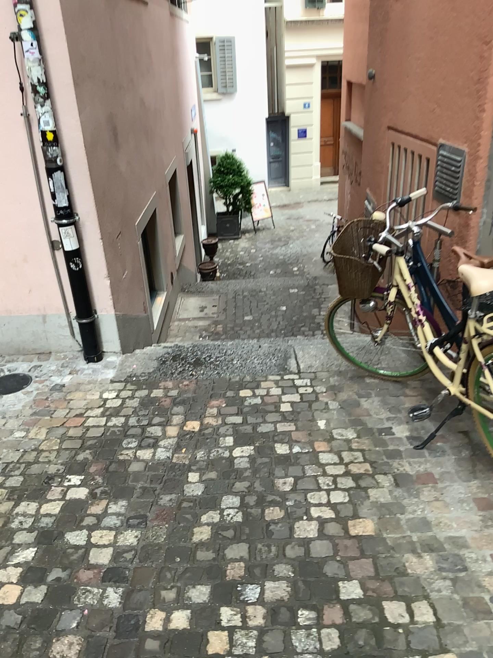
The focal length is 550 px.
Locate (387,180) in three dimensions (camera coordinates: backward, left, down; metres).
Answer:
(-4.35, -1.13, -1.13)

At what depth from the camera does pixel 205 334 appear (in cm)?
464

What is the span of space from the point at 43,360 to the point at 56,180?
1.29 metres

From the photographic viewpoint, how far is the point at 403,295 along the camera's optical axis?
283cm

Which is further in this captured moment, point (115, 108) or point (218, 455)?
point (115, 108)

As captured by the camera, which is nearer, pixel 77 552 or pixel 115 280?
pixel 77 552

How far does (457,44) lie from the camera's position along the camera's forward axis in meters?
3.11

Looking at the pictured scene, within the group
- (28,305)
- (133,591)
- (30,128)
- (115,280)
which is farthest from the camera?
(115,280)

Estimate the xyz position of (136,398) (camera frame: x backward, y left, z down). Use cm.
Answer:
(-339, 68, 47)

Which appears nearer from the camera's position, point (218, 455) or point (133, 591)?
point (133, 591)

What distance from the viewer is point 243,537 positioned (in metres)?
2.21

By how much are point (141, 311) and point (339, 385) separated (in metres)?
2.04

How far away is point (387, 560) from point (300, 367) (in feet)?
5.71

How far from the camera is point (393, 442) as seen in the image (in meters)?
2.78

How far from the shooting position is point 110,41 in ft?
12.4

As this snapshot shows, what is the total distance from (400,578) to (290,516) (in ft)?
1.69

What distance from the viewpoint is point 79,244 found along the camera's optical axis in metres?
3.55

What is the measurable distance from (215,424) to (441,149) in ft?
7.16

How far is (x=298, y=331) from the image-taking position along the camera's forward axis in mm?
4617

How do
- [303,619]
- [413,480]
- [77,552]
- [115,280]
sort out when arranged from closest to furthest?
[303,619] < [77,552] < [413,480] < [115,280]

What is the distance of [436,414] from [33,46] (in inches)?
117

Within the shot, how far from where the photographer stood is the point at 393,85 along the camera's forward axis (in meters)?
4.14

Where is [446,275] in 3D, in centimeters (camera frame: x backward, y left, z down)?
(-334, -123, -29)
